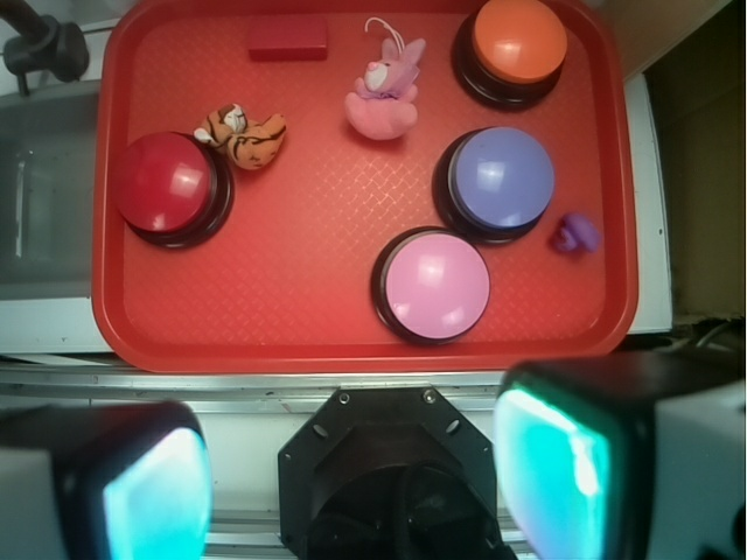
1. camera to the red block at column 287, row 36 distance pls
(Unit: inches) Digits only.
11.6
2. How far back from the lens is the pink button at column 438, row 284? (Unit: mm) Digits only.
265
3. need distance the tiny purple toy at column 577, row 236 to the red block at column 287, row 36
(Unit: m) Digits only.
0.269
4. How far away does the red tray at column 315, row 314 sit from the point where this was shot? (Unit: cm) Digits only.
29.4
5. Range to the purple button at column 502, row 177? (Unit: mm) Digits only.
263
